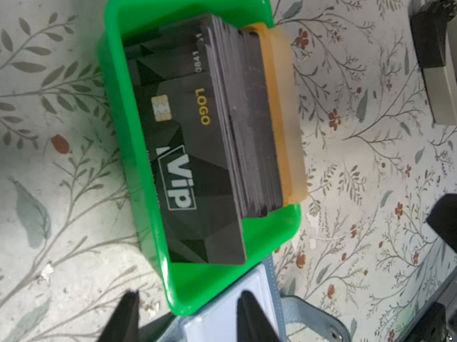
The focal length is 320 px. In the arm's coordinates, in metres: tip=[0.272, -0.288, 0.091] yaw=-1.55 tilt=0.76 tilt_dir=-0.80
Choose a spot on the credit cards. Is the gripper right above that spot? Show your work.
Credit cards: pixel (204, 140)
Going straight down, the gripper lands at: (92, 243)
Offset right in the picture ~ 0.036 m
Offset up in the picture ~ 0.047 m
Picture right, in the arm's axes = (cos(yaw), sin(yaw)) = (cos(-1.55), sin(-1.55)) = (0.021, -1.000)
Picture up, in the arm's axes = (-sin(yaw), cos(yaw)) = (1.000, 0.021)
Move = offset right * picture right + offset up * picture up = 0.036 * (0.021, -1.000) + 0.047 * (1.000, 0.021) = (0.048, -0.035) m
Target = tip + move = (0.272, -0.288) + (0.048, -0.035) = (0.320, -0.323) m
Distance to move = sqrt(0.048**2 + (-0.035)**2) = 0.059 m
Lined up (within 0.02 m)? 0.059 >= 0.02, so no
